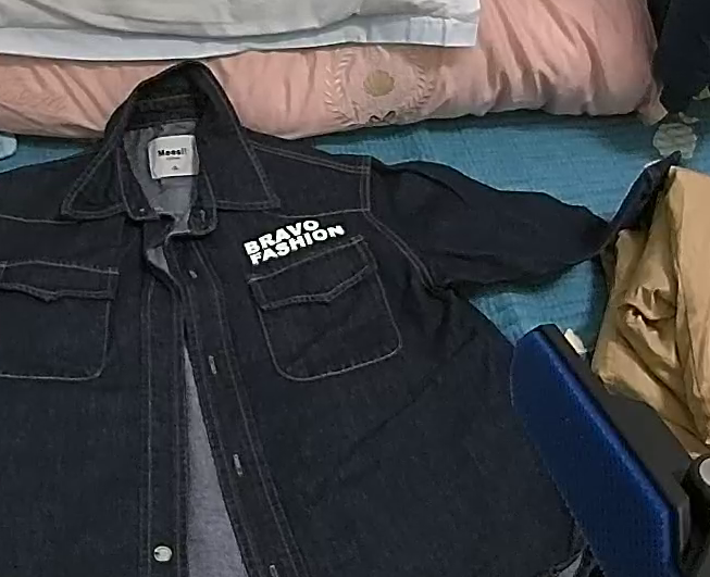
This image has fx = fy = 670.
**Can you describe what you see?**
A dark denim shirt or jacket with a collar lies spread out on a teal bed cover, with pink and white fabric behind it, tan fabric to the right, and a blue and black object in the lower right corner.

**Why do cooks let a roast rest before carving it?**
Resting helps the meat hold on to its juices when it is cut.

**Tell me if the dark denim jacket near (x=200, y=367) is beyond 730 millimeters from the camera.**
no

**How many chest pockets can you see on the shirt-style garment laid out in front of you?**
Two pockets.

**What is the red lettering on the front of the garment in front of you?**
The lettering is white, not red, and it reads "BRAVO FASHION".

